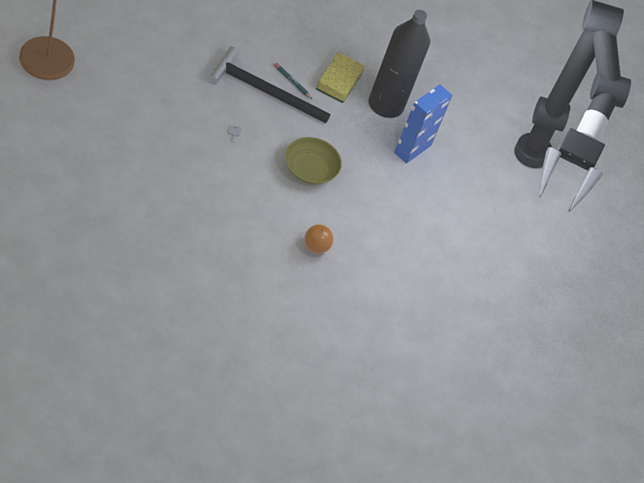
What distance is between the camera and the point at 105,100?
436.7 centimetres

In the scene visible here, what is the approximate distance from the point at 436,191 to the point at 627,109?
23.51 inches

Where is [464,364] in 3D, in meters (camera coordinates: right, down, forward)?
(0.307, 0.264, 4.157)

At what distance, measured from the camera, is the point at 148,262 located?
4.132 metres

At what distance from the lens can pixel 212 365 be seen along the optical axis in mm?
4013

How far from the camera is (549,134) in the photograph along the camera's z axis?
4.460m

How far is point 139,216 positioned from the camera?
13.773ft

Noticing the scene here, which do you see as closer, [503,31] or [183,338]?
[183,338]

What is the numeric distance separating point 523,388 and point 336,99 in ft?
2.769

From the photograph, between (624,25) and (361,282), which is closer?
(361,282)

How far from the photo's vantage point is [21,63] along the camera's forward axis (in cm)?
436.5

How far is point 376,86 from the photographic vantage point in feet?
14.703

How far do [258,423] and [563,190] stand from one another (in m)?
1.016

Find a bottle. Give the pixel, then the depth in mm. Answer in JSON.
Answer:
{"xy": [400, 67], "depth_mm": 4384}

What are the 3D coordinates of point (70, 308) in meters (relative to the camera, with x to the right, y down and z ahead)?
(-0.522, 0.140, 4.018)

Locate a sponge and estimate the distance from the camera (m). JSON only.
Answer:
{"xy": [340, 77], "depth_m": 4.522}

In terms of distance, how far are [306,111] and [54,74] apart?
0.581 metres

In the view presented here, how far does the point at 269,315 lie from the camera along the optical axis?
411.8 centimetres
